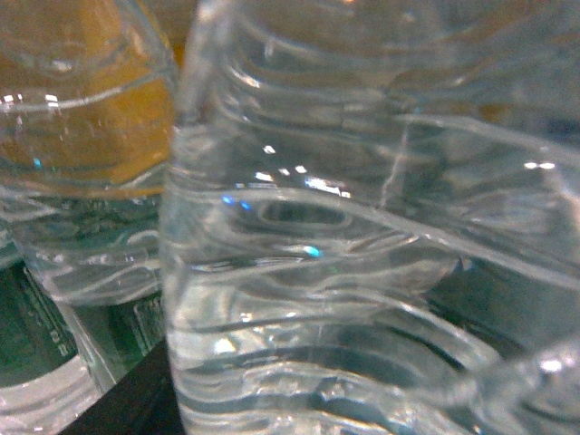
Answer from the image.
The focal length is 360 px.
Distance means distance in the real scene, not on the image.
line length pixel <105, 404> to pixel <111, 401>	0.001 m
pixel <29, 386> camera distance	0.140 m
pixel <111, 401> z distance from camera	0.066 m
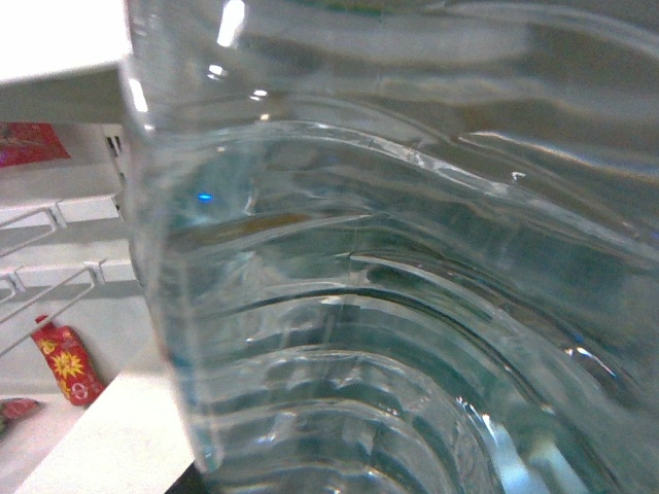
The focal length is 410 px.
line length pixel <134, 429> to pixel <105, 149>	0.364 m
pixel <65, 210> camera distance	0.547 m
pixel <114, 402> z distance from camera	0.380 m
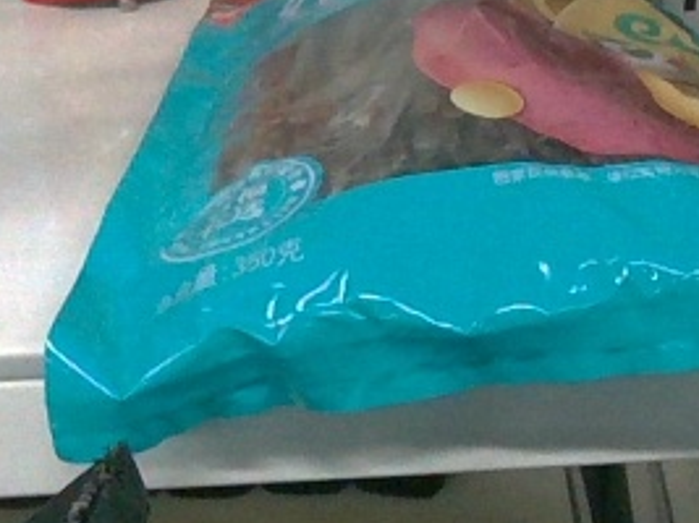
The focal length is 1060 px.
line length pixel <695, 411> to pixel <150, 453>	0.129 m
pixel <263, 262> camera distance	0.239 m
pixel <558, 27> z distance from camera	0.325 m
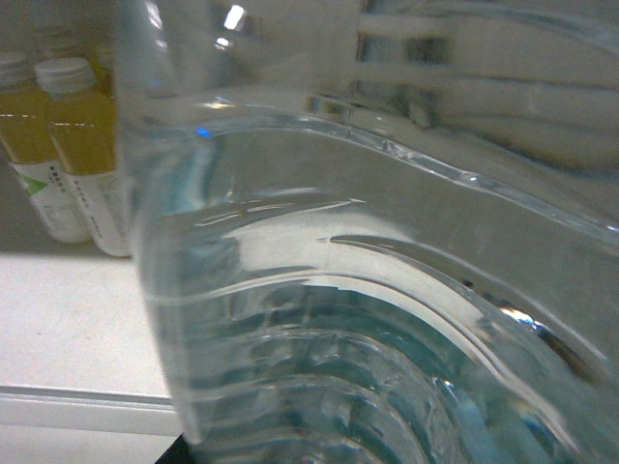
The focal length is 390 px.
line length pixel <146, 354> to pixel <95, 353>	0.042 m
pixel <146, 354> camera distance	0.308 m
pixel <173, 449> z distance from camera	0.061 m
